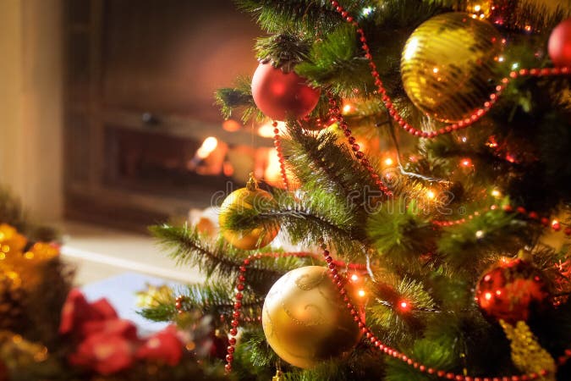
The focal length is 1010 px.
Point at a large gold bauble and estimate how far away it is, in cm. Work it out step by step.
Position in the image: (451, 65)
Edge pixels: (430, 115), (471, 16)
Size in the image = sqrt((471 - 430)**2 + (115 - 16)**2) = 107 px
True size ~ 10.7 cm
Depth = focal length * true size / size in the image = 1010 * 10.7 / 107 = 101.0 cm
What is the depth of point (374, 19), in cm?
109.4
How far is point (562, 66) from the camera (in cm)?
95.9
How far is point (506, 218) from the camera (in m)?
0.967
